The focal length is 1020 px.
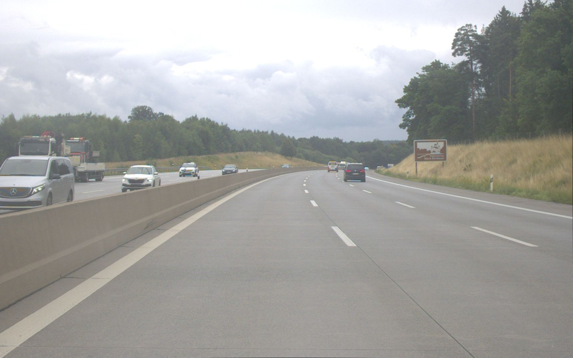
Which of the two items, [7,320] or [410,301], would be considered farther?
[410,301]

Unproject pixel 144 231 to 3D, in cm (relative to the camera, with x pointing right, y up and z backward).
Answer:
(-281, -113, -2048)

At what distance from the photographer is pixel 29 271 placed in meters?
11.5

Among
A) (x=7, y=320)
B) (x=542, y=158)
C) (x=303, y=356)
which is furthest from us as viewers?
(x=542, y=158)

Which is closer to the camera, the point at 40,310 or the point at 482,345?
the point at 482,345

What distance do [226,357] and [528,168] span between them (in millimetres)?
67733

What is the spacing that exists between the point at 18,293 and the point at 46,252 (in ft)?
5.58

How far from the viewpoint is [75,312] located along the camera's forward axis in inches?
411

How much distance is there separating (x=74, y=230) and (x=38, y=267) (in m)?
2.36

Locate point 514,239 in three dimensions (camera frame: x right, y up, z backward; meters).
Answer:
(4.82, -1.33, -21.44)

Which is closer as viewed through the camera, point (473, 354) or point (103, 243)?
point (473, 354)

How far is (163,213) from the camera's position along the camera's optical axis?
78.7 ft

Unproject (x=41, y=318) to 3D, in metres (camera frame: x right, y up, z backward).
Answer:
(-2.38, -1.39, -10.01)

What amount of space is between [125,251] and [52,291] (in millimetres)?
5291

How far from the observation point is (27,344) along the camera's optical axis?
8.56 meters

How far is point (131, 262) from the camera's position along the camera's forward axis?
1565cm

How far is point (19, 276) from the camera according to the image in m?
11.0

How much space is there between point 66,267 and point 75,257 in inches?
23.2

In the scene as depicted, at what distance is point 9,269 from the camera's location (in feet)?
35.0

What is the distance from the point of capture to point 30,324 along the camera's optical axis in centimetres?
957

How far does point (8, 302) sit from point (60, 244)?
9.85 feet

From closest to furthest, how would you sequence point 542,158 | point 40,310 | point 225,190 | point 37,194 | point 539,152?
point 40,310, point 37,194, point 225,190, point 542,158, point 539,152

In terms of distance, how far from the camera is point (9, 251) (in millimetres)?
10793
